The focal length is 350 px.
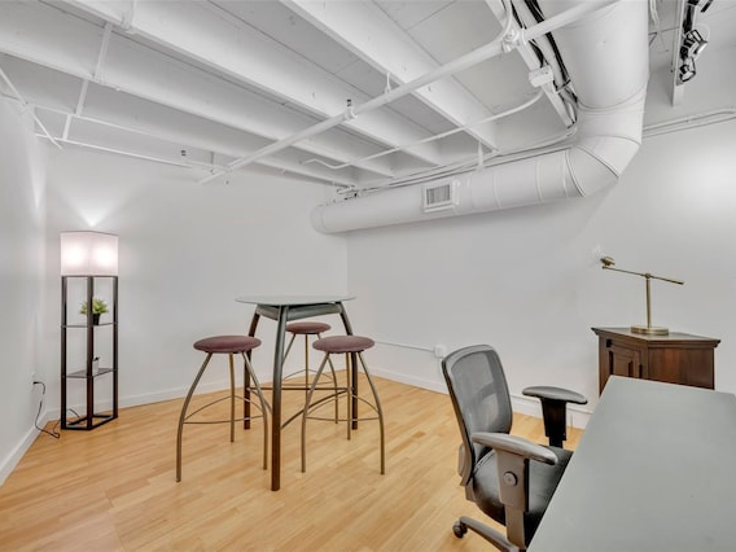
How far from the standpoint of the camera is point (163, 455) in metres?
2.51

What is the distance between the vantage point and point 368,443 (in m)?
2.71

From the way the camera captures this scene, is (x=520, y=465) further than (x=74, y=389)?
No

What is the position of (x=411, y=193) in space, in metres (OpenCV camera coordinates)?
(0.45, -0.85, 3.59)

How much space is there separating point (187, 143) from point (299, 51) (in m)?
1.44

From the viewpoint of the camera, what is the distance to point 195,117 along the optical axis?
316cm

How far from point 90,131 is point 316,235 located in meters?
2.51

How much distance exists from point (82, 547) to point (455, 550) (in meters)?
1.78

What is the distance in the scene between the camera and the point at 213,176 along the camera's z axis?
3575 millimetres

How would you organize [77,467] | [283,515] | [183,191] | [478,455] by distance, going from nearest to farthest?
[478,455]
[283,515]
[77,467]
[183,191]

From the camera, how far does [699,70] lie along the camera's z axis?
8.06 feet

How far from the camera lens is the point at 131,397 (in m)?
3.37

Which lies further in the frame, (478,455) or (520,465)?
(478,455)

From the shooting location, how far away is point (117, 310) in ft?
10.5

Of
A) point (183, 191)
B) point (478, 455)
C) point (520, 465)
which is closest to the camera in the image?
point (520, 465)

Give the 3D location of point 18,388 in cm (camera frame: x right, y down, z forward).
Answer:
(-244, 78, 243)

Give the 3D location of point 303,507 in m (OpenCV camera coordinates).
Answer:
(-0.36, 1.30, 1.96)

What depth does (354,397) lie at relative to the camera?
281 cm

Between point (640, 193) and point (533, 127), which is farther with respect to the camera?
point (533, 127)

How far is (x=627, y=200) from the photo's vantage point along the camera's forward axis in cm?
275

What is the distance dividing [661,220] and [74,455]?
4.62 metres

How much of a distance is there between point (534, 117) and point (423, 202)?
1247 mm

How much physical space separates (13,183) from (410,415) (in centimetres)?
348
